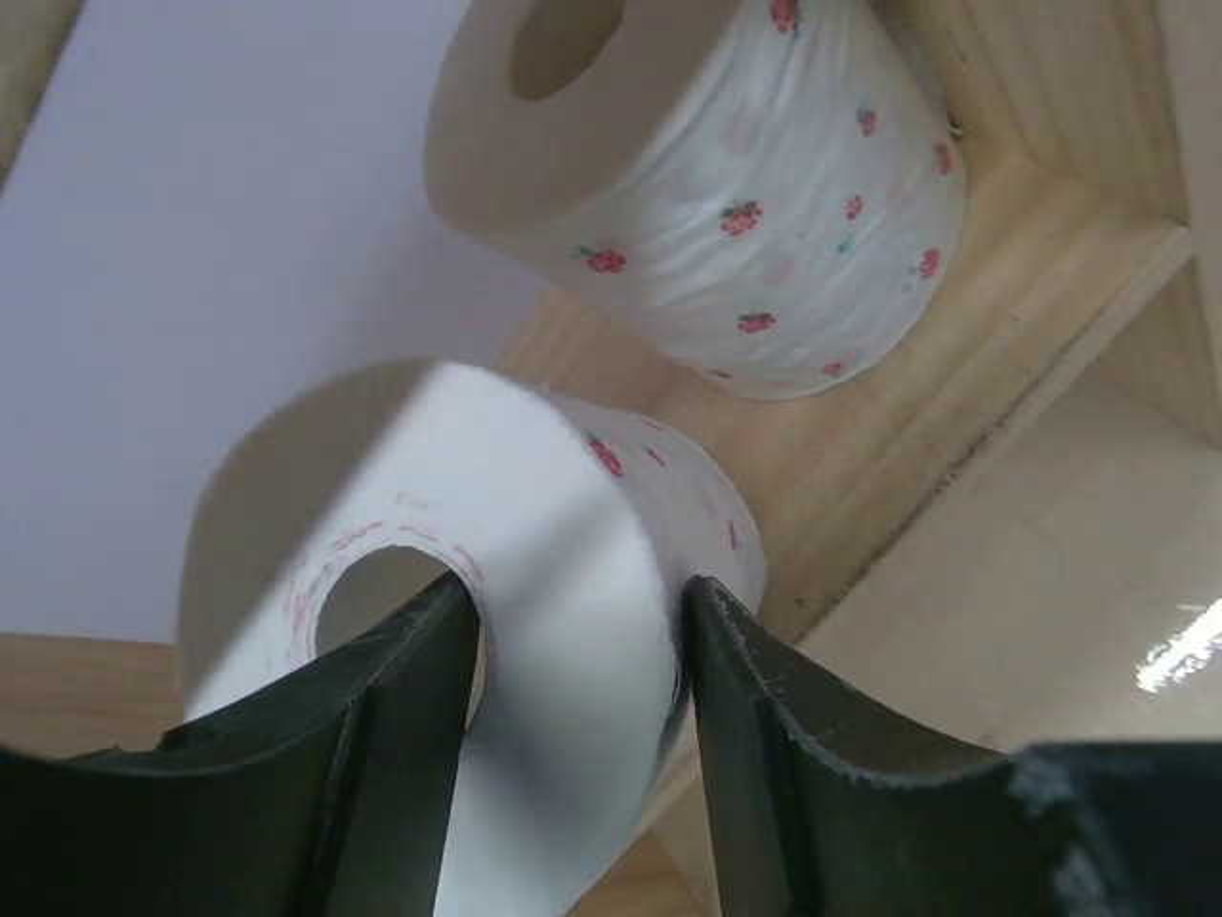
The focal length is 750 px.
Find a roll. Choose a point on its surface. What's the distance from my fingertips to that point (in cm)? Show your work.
Where the fingertips would meet: at (582, 587), depth ≈ 14.8 cm
Roll: at (732, 172), depth ≈ 15.3 cm
Forward = object depth - fingertip depth = 15.3 - 14.8 = 0.5 cm
Right of the fingertips ≈ 3.1 cm
Down from the fingertips ≈ -8.4 cm
Total distance = √(forward² + right² + down²) = √(0.5² + 3.1² + (-8.4)²) = 9.0 cm
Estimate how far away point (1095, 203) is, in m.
0.19
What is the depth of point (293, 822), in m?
0.06
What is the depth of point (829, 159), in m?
0.16
